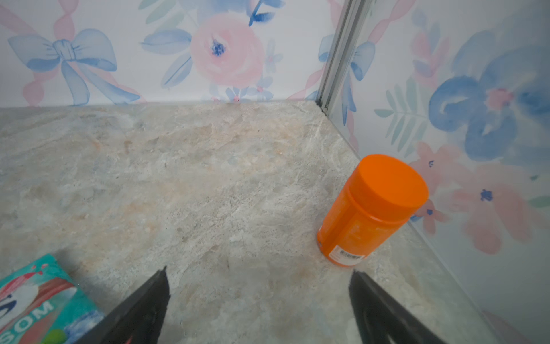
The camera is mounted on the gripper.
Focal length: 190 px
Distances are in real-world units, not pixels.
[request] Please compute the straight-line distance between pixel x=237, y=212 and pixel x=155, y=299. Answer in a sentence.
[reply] Pixel x=237, y=212 and pixel x=155, y=299 are 16.8 cm apart.
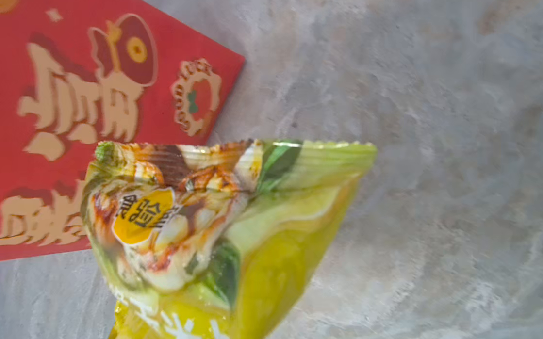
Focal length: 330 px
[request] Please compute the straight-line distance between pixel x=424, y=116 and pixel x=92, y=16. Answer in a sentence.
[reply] Pixel x=424, y=116 and pixel x=92, y=16 are 21.3 cm apart.
